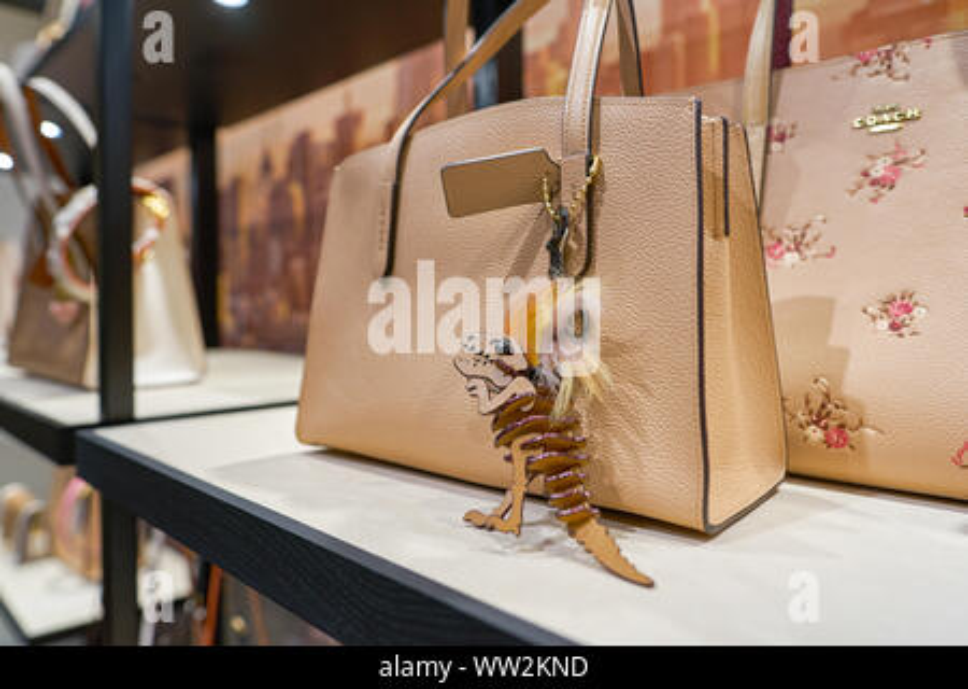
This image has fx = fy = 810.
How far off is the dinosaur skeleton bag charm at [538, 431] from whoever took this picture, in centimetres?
About 36.4 cm from the camera.
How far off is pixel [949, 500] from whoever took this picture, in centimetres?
About 43.5 cm from the camera.
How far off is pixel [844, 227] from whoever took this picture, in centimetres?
About 45.6 cm from the camera.
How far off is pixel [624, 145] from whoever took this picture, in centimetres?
About 38.7 cm from the camera.
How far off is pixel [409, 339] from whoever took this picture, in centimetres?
About 47.8 cm from the camera.
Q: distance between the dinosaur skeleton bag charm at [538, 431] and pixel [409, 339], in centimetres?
~13.9 cm
